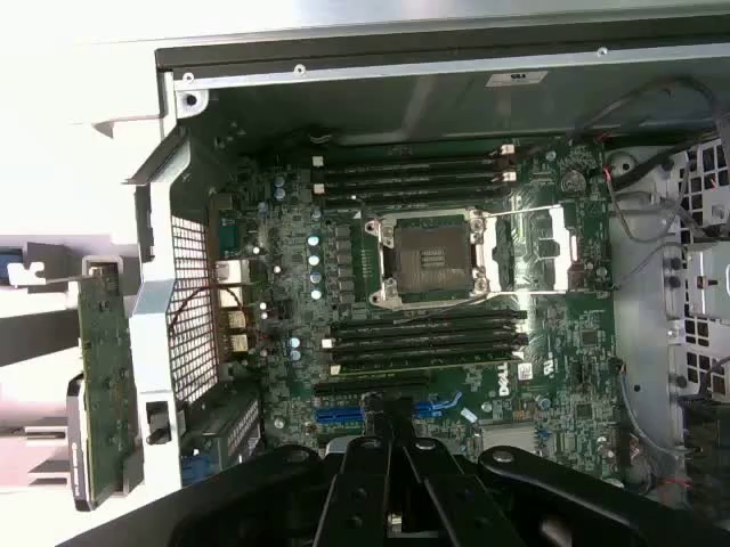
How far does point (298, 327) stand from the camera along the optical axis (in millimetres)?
351

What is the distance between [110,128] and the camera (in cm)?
20.7

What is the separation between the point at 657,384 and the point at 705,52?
26.9 cm

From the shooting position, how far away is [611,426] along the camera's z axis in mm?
358

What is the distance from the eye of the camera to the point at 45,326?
1.041 ft

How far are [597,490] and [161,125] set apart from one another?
0.21 meters

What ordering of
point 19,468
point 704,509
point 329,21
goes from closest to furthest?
point 329,21 → point 704,509 → point 19,468

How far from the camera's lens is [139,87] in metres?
0.20

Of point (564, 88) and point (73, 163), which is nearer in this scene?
point (564, 88)

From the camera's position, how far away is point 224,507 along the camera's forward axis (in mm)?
85

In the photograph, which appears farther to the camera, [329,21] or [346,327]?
[346,327]

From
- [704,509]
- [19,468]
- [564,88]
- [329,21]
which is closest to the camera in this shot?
[329,21]

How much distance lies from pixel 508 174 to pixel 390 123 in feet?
0.33

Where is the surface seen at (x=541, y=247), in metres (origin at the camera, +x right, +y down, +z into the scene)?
(0.140, -0.025, 0.352)

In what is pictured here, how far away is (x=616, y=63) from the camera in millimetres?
211

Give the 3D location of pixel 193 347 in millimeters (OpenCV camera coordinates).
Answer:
(-105, 42, 275)

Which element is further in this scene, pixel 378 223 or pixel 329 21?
pixel 378 223

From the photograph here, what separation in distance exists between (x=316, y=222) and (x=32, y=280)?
185 millimetres

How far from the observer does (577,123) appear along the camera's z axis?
323 millimetres

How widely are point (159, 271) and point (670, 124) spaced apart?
0.36m

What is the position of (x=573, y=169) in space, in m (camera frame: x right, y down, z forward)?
(0.164, -0.086, 0.349)

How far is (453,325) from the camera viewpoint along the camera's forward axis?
351 mm

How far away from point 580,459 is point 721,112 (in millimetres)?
266
